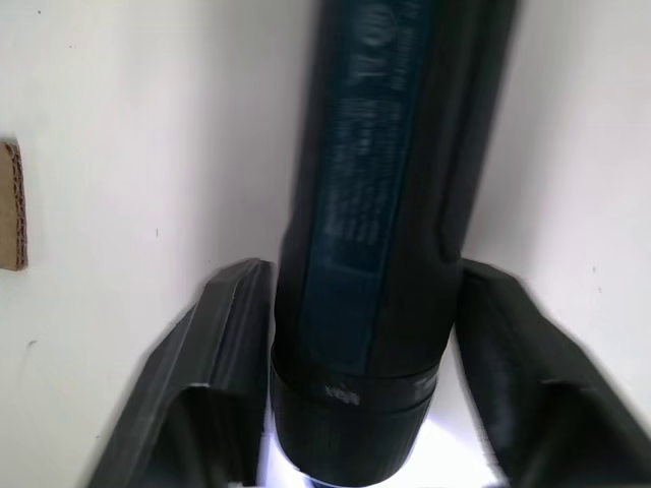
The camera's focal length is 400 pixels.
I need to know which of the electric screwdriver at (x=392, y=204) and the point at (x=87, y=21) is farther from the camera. point at (x=87, y=21)
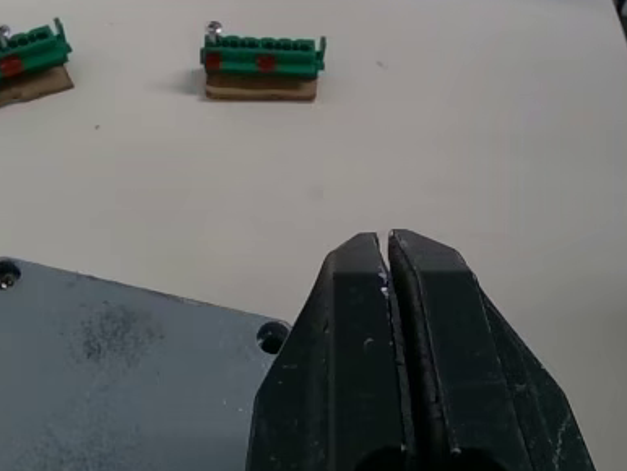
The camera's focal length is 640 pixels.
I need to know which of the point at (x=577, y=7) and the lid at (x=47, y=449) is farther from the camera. point at (x=577, y=7)
